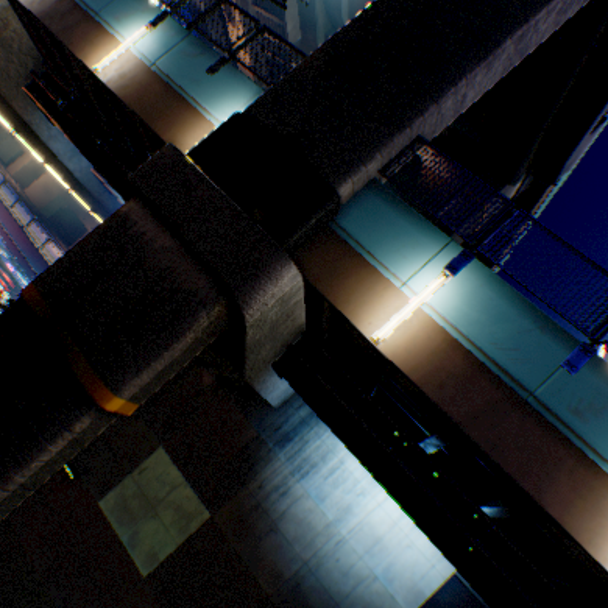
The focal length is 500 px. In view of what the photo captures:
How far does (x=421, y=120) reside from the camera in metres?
10.4

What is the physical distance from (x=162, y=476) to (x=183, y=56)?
45.0ft

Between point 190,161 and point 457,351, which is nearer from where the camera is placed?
point 457,351

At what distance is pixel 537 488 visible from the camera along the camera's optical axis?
869 cm

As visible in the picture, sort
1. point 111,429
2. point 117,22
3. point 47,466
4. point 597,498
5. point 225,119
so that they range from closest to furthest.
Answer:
point 597,498 < point 47,466 < point 225,119 < point 117,22 < point 111,429

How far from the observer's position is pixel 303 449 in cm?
1758

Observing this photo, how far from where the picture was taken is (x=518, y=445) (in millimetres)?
8901

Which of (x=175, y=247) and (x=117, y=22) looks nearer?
(x=175, y=247)

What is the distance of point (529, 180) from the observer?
94.1 feet

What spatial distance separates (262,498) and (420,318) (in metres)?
10.5

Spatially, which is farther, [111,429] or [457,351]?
[111,429]

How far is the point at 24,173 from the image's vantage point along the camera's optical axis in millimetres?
62733

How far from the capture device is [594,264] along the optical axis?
9616 mm

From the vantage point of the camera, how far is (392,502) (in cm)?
1694

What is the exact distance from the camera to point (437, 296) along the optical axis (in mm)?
9731

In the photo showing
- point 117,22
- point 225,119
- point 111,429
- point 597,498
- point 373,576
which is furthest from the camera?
point 111,429

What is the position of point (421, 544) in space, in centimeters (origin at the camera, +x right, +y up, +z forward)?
(349, -746, 1652)

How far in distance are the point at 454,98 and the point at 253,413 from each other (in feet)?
39.6

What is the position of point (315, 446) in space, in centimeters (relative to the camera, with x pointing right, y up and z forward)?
(25, -487, 1759)

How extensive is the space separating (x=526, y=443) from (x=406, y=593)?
9.74 meters

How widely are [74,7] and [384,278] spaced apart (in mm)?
11787

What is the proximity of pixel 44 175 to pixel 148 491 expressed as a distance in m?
58.1

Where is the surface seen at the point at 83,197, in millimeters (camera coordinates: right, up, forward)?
(-11689, 5632, 24669)
